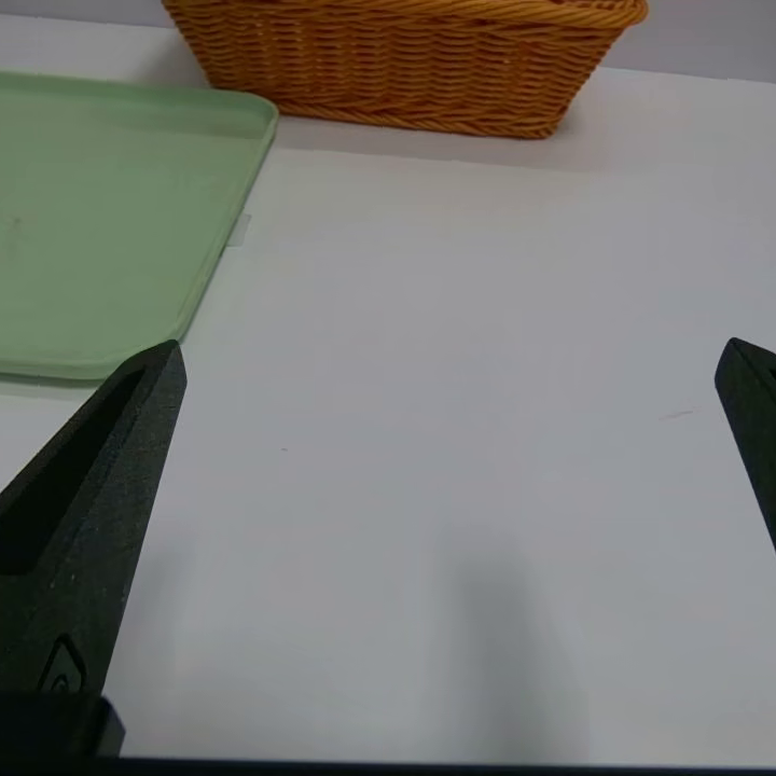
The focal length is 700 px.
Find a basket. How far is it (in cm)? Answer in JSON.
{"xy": [452, 66], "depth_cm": 40.7}
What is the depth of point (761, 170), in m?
0.439
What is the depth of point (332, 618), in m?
0.200
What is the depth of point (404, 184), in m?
0.395
